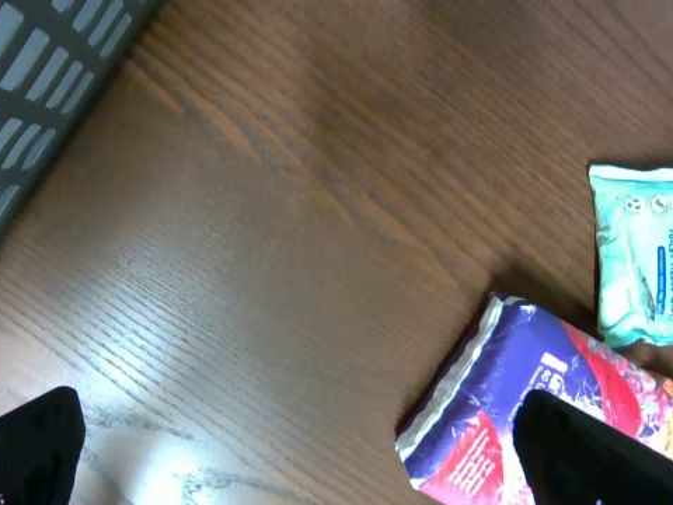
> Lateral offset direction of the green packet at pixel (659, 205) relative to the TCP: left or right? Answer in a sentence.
The side of the gripper that the green packet at pixel (659, 205) is on is the right.
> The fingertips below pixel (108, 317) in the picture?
Yes.
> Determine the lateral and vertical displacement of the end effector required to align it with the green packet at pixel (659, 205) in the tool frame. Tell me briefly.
Move 9.3 in right and 1.1 in down.
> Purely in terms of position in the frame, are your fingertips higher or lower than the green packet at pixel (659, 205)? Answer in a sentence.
The fingertips are lower in the frame.
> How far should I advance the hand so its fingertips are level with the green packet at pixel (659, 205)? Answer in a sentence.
The green packet at pixel (659, 205) lies ahead of the gripper tips, along the gripper axis, by 8.1 in.
